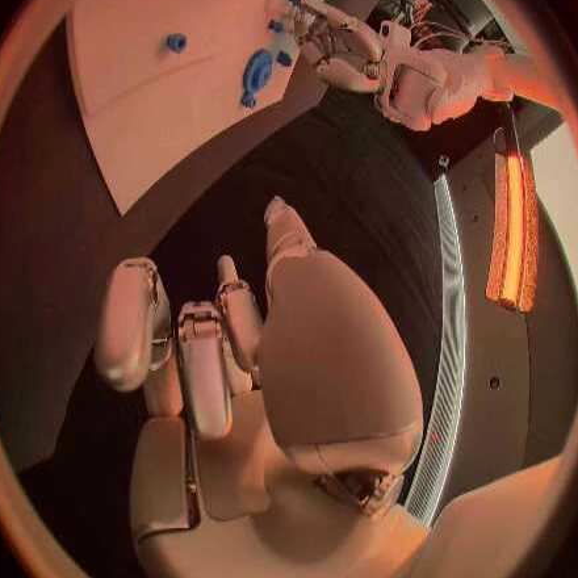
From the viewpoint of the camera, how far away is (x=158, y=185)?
0.186 metres

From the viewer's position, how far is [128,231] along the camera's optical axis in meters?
0.174

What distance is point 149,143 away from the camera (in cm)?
12.8

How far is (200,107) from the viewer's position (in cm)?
16.0

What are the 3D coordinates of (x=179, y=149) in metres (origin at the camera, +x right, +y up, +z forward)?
(-0.142, 0.147, 0.178)

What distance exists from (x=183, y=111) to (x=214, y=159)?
141 mm

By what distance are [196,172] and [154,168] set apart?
103mm

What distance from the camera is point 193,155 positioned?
0.713 feet

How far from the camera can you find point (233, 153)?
0.326 metres

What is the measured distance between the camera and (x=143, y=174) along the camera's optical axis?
0.146m

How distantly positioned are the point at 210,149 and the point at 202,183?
0.063 m

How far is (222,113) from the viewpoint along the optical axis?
20.7cm

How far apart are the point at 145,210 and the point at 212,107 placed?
0.148 metres

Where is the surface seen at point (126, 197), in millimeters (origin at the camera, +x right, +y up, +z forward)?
(-184, 83, 140)

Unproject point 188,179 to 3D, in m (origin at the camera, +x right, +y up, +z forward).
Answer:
(-0.165, 0.146, 0.244)

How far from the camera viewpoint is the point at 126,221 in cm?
16.2
